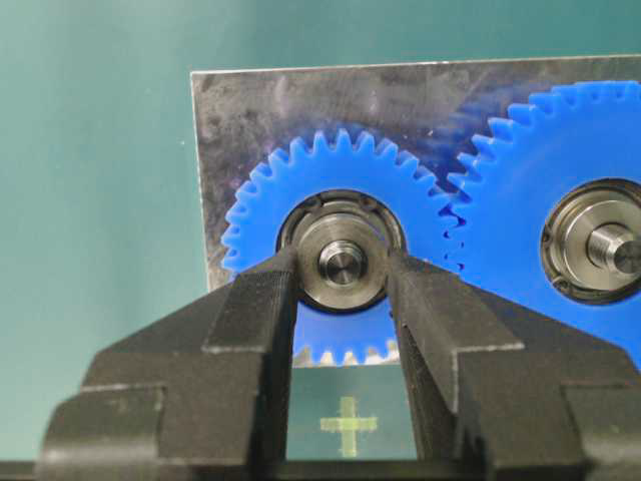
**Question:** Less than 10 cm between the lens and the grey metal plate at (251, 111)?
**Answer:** no

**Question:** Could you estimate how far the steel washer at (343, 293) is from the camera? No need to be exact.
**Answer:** 18 cm

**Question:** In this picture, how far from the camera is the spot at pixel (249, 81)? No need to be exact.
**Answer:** 20 cm

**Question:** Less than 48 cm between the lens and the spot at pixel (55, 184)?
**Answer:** yes

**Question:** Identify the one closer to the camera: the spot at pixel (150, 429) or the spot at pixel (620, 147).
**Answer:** the spot at pixel (150, 429)

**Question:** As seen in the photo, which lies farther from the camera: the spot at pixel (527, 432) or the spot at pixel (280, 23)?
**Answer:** the spot at pixel (280, 23)

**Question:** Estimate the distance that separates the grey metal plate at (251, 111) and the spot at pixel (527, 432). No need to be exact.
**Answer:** 15 cm

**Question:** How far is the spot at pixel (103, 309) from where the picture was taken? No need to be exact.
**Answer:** 25 cm

